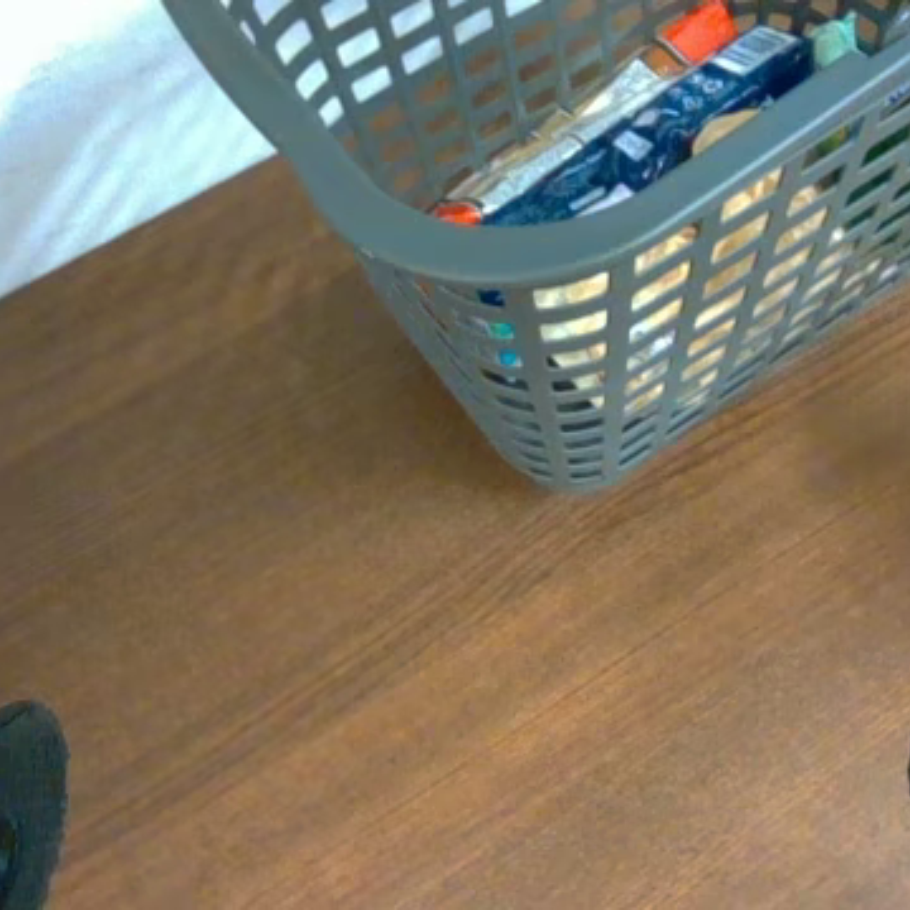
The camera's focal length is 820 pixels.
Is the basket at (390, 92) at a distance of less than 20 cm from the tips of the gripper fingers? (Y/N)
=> N
